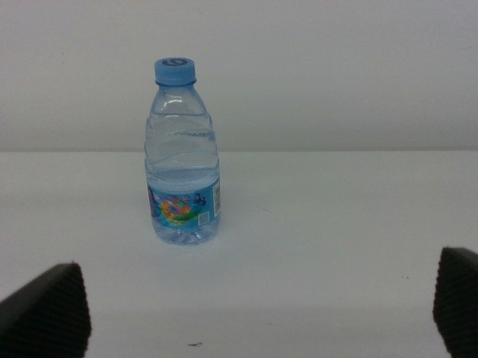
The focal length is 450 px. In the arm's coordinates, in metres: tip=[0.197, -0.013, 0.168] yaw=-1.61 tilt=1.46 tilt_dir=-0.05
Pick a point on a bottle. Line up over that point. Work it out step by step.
Bottle: pixel (180, 145)
Going straight down, the gripper lands: below the picture
Gap right in the picture ≈ -0.056 m
Gap up in the picture ≈ 0.244 m
Picture right, in the arm's axes = (cos(yaw), sin(yaw)) = (cos(-1.61), sin(-1.61)) = (-0.039, -0.999)
Picture up, in the arm's axes = (-sin(yaw), cos(yaw)) = (0.999, -0.039)
Move = gap right × picture right + gap up × picture up = -0.056 × (-0.039, -0.999) + 0.244 × (0.999, -0.039) = (0.246, 0.046) m
New position = tip + move = (0.197, -0.013) + (0.246, 0.046) = (0.443, 0.033) m
Length of the move = √(0.246² + 0.046²) = 0.250 m
Lined up to begin with (within 0.02 m)? 0.250 ≥ 0.02, so no
